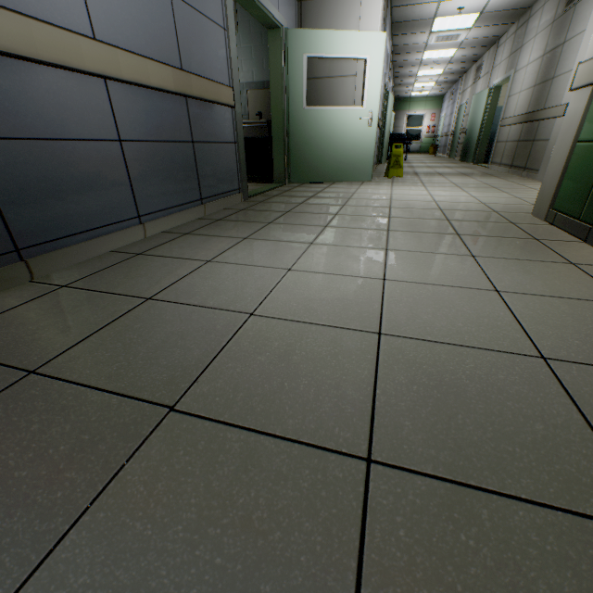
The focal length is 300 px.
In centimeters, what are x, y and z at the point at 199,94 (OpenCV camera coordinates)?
(-83, -174, 255)

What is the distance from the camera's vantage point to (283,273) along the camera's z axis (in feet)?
5.15

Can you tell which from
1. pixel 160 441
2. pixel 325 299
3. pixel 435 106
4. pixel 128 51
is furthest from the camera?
pixel 435 106

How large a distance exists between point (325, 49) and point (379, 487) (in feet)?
17.7

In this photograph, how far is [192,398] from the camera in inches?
31.4

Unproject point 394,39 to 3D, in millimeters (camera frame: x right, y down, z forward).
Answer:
(2802, -7371, 8500)

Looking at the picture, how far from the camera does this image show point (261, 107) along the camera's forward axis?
210 inches

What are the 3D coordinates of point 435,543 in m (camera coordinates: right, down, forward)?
(0.24, 0.42, 0.50)

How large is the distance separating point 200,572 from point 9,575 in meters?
0.30

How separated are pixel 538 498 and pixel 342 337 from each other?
0.61 meters

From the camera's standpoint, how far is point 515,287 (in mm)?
1391

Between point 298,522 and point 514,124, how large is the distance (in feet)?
28.9

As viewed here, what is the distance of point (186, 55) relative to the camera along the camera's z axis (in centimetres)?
243

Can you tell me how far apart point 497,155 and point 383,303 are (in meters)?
8.71

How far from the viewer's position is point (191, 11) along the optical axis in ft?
7.94

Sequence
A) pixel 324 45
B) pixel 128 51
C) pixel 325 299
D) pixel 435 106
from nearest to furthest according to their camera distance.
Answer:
pixel 325 299, pixel 128 51, pixel 324 45, pixel 435 106

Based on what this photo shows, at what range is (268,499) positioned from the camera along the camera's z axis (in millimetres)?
568

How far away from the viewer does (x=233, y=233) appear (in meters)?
2.32

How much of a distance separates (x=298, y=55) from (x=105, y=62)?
3501 millimetres

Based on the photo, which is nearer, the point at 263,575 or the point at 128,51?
the point at 263,575

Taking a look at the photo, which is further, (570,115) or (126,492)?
(570,115)

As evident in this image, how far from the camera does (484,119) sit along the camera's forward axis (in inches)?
354

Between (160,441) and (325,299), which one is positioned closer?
(160,441)
